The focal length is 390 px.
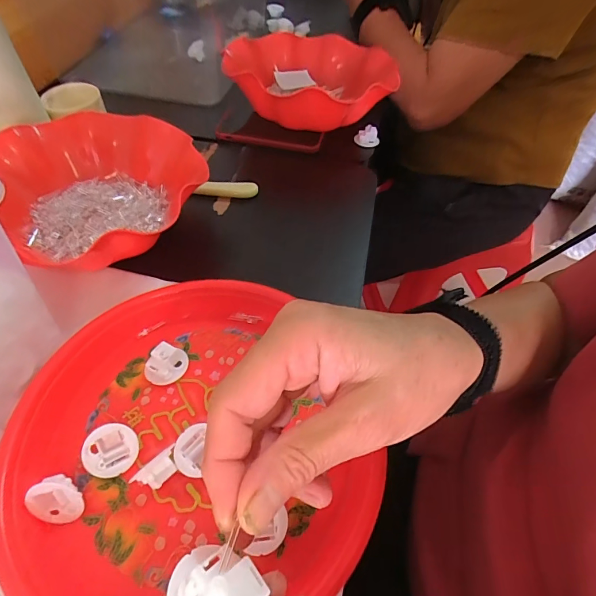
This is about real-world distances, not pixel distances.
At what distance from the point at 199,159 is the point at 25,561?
1.085ft

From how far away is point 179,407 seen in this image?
0.943 feet

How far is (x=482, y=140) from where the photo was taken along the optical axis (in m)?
0.644

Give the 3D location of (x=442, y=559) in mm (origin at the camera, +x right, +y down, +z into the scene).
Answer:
(119, 215, 320)

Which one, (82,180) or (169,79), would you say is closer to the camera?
(82,180)

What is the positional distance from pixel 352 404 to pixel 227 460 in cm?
5.1

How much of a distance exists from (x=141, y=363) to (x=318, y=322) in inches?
8.17

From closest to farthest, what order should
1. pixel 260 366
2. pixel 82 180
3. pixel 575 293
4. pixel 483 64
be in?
pixel 260 366 → pixel 575 293 → pixel 82 180 → pixel 483 64

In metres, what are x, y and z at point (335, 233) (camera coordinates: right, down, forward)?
(0.048, -0.083, 0.498)

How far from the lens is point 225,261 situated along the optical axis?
0.474 meters

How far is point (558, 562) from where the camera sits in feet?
0.761

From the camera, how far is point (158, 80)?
62.3 cm

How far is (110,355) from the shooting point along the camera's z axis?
310 mm

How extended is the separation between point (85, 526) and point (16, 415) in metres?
0.087

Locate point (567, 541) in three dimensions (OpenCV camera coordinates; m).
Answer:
(0.158, 0.143, 0.228)

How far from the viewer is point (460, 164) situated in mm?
679

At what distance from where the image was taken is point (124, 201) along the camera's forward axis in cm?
41.8

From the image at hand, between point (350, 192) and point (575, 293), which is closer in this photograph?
point (575, 293)

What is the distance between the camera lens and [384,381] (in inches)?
5.89

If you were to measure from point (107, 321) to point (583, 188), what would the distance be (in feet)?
5.974

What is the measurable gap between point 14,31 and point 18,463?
61.4cm

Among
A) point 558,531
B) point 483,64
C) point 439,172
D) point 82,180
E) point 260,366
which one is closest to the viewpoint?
point 260,366

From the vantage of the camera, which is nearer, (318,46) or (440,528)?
(440,528)
